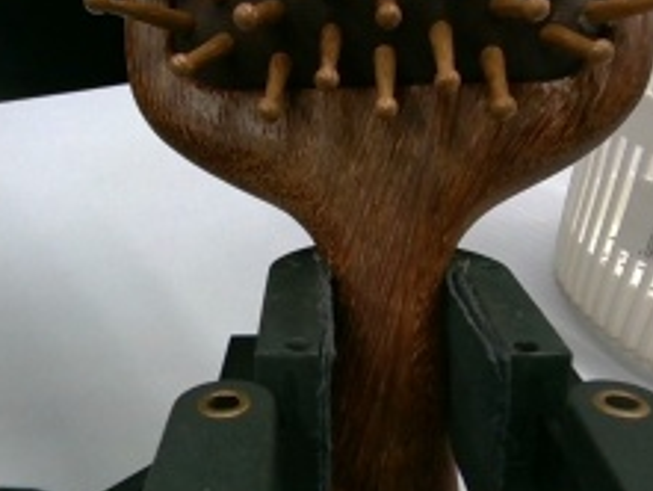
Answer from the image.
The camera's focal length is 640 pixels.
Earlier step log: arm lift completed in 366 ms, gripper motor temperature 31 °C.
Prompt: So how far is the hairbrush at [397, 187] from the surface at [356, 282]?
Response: 0.5 inches.

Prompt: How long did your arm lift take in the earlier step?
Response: The arm lift took 366 ms.

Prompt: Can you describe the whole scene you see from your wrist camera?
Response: A brown wooden brush with light wooden pegs lies with its handle between two dark gripper jaws. Behind it is a plain white surface, with a ribbed, slotted white container at the right edge. The top left corner is very dark.

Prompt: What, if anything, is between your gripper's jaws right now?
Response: The handle of a wooden hairbrush is between the jaws.

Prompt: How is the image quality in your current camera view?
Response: The image is a little soft and low in resolution, but the main shapes and the wood grain are still clear.

